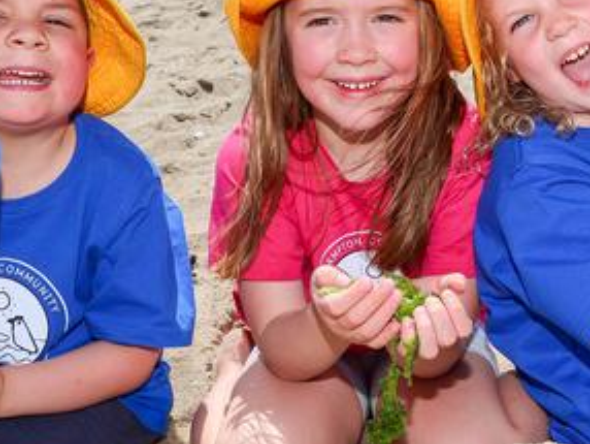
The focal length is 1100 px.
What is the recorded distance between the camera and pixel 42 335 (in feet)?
8.37

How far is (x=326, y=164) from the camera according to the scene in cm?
268

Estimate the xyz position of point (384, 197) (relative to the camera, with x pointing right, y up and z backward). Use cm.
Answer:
(21, 6, -260)

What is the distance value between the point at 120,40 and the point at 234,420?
0.97m

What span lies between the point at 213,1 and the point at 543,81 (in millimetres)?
6023

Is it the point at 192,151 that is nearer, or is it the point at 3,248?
the point at 3,248

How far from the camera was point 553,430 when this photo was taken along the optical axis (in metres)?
2.56

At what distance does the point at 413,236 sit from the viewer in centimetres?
254

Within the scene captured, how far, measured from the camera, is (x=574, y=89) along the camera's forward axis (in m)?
2.36

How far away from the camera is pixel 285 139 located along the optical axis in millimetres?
2639

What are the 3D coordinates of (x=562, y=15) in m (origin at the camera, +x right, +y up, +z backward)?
(0.57, 0.44, -2.35)

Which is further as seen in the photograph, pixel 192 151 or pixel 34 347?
pixel 192 151

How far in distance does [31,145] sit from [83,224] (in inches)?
8.7

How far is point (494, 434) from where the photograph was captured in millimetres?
2525

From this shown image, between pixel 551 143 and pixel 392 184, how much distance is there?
407mm

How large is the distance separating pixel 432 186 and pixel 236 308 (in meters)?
0.88

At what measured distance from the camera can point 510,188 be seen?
2.32 metres

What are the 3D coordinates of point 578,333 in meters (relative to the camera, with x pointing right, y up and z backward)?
(0.57, -0.22, -2.16)

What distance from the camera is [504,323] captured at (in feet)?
8.15

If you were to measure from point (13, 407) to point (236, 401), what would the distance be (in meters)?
0.56

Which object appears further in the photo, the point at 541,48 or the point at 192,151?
the point at 192,151
